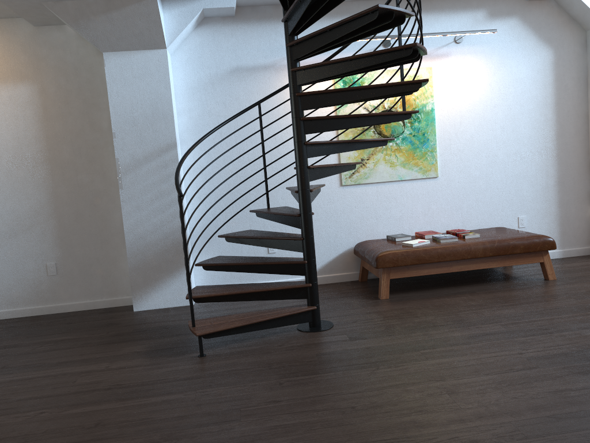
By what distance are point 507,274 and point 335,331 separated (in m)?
2.39

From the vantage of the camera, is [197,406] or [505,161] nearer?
[197,406]

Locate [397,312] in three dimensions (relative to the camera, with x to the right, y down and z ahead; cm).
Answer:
(88, 77, 436)

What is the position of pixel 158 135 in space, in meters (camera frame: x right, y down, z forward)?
(-1.34, -0.84, 5.01)

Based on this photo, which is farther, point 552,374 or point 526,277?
point 526,277

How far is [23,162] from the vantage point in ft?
17.0

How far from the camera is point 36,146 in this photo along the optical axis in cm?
517

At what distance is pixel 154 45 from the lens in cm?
490

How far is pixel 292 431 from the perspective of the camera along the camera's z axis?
2.52 metres

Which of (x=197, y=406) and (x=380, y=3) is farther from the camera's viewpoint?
(x=380, y=3)

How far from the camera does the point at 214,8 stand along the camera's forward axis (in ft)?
16.3

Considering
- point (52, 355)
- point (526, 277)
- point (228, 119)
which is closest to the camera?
point (52, 355)

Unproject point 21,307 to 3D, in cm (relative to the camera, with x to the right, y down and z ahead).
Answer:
(-284, 89, 530)

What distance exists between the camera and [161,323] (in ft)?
15.1

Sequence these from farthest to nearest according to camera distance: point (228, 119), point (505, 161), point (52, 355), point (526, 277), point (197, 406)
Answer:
point (505, 161) → point (526, 277) → point (228, 119) → point (52, 355) → point (197, 406)

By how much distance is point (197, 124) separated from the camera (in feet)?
17.5

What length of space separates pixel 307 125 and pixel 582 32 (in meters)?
3.84

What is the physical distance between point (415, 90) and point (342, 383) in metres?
2.26

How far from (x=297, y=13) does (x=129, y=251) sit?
9.32 ft

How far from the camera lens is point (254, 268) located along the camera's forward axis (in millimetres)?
4227

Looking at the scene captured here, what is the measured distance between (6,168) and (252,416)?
3952 mm

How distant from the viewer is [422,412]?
260 cm

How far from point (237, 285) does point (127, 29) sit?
8.53 ft
